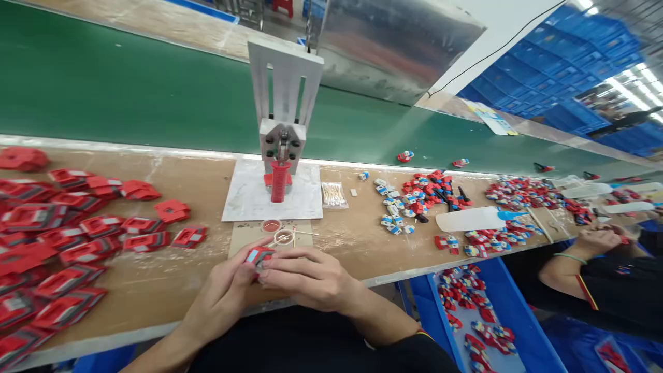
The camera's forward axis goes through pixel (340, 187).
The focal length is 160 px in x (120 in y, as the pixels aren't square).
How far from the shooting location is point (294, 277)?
0.539 feet

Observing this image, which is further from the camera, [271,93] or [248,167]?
[248,167]

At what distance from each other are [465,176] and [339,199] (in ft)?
2.116

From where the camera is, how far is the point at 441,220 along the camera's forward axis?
0.499m

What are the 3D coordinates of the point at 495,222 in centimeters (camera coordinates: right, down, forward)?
(37.3, 11.2, 39.0)

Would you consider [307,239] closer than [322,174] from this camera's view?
Yes

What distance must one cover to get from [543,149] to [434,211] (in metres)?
1.982

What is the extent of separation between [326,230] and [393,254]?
192mm

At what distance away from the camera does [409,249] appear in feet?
1.426

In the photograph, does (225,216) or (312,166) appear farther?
(312,166)

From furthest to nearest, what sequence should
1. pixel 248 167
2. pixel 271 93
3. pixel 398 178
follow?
pixel 398 178
pixel 248 167
pixel 271 93

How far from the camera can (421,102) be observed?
1170 mm

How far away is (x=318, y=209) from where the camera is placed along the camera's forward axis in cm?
38.3

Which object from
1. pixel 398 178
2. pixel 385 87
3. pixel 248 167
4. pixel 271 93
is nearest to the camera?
pixel 271 93

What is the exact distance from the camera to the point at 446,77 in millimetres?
1133

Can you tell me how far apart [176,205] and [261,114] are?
0.899 feet

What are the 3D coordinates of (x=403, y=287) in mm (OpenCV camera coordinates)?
(226, 479, 586)

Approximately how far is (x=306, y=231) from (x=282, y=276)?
202mm

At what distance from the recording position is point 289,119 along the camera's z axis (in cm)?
23.0

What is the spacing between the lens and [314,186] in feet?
1.352

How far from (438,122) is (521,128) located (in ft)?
4.053

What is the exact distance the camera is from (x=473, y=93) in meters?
1.679

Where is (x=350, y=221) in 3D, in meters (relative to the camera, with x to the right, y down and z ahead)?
(0.024, 0.117, 0.415)
